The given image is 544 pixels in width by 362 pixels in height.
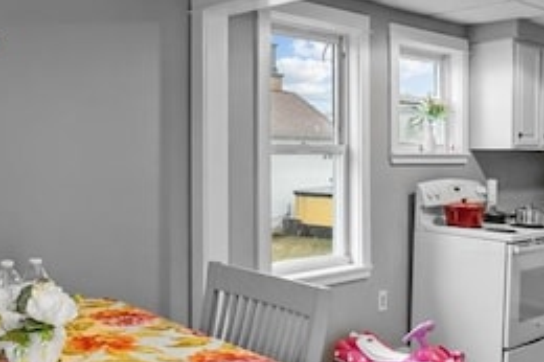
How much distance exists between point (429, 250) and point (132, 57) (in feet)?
7.45

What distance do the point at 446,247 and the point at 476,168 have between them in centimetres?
94

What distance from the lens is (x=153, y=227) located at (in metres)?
3.07

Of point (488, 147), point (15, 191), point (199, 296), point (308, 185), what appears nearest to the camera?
point (15, 191)

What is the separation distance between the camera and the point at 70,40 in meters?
2.78

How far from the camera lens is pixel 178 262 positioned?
317cm

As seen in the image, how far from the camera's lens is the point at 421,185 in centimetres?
428

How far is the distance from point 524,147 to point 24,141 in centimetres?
346

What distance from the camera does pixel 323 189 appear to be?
3969 millimetres

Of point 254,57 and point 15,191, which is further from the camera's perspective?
point 254,57

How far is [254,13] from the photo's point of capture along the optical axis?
340 cm

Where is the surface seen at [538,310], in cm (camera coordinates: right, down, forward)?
(157, 77, 407)

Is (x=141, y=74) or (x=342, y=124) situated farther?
(x=342, y=124)

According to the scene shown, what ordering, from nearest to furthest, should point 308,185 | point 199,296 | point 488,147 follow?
1. point 199,296
2. point 308,185
3. point 488,147

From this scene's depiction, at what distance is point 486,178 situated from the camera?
493 cm

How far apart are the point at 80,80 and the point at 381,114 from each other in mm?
1956

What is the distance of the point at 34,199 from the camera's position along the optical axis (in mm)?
2669

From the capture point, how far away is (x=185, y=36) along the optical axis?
10.5 feet

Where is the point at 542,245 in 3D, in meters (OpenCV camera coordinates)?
(1.58, 0.38, 4.05)

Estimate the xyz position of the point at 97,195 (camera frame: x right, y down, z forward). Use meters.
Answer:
(-0.77, 0.06, 2.87)

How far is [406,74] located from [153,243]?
2.22m

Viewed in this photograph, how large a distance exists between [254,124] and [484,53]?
6.77 feet
